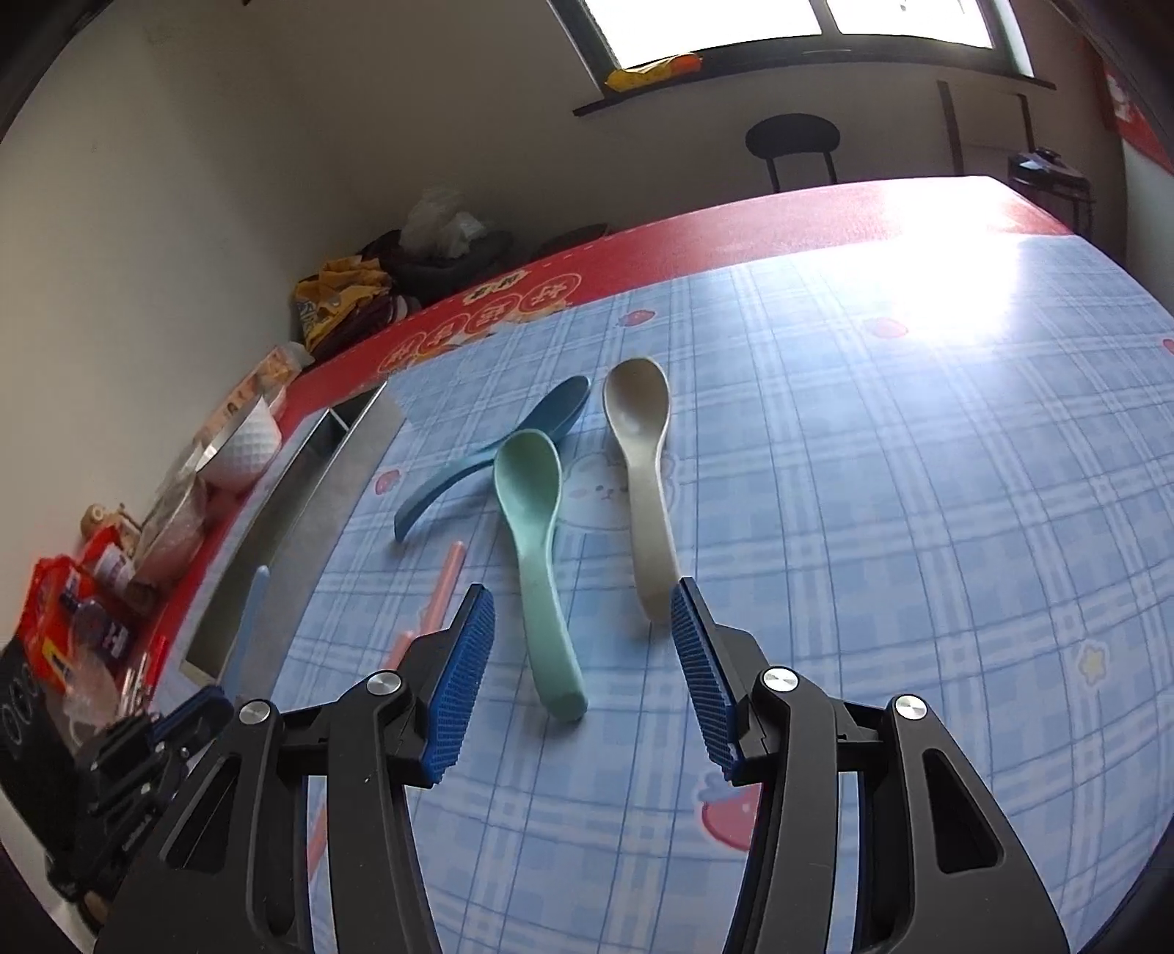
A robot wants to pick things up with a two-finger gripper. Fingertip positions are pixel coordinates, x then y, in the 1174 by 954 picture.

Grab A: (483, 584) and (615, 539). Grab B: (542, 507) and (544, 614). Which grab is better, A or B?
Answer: A

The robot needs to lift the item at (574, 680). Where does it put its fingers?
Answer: [[502, 572], [587, 543]]

